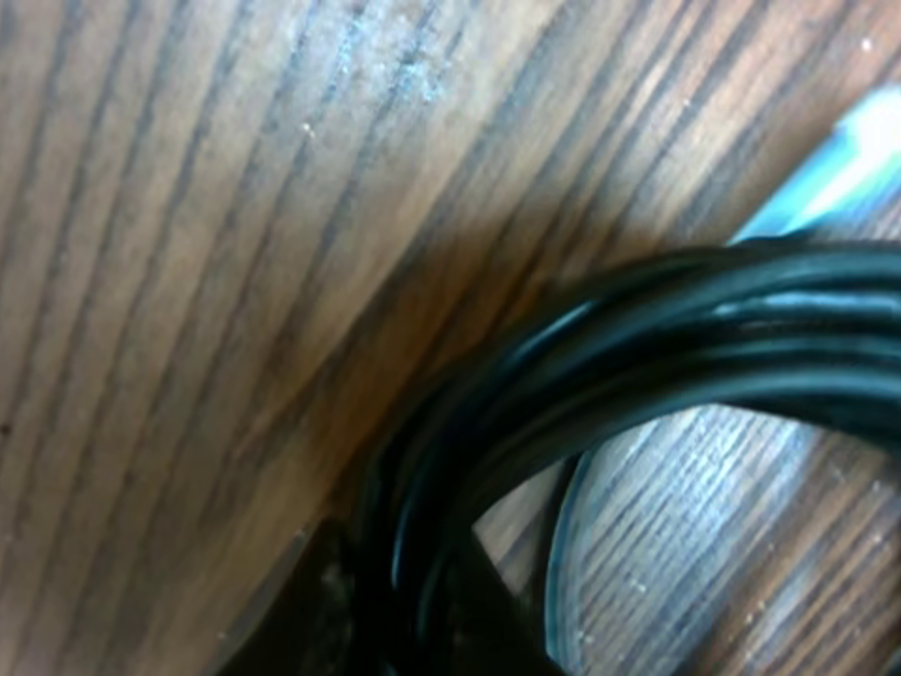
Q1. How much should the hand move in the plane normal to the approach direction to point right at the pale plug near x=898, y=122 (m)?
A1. 0.068 m right, 0.062 m up

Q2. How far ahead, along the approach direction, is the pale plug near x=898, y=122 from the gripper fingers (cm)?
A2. 1.7 cm

